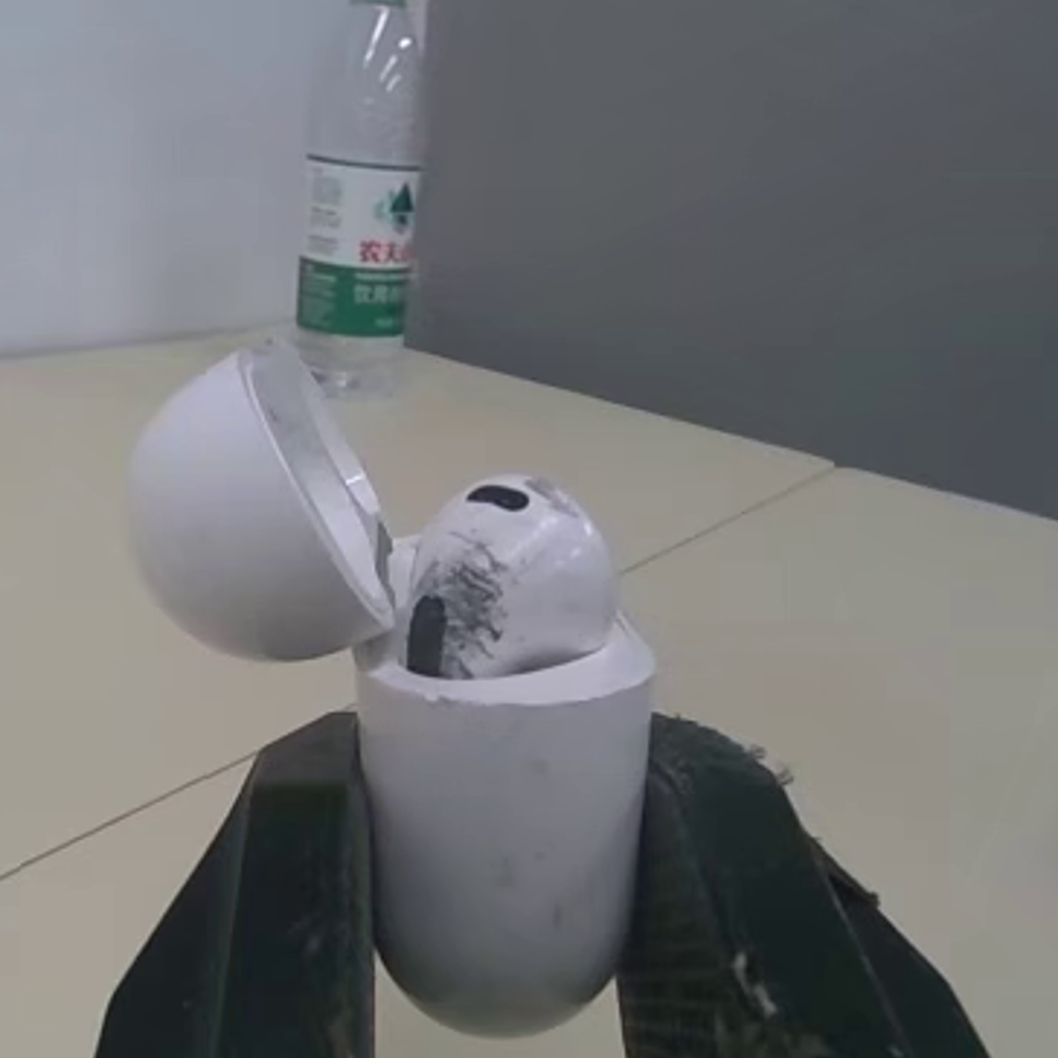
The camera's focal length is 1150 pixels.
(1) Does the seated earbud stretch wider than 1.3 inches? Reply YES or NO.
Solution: NO
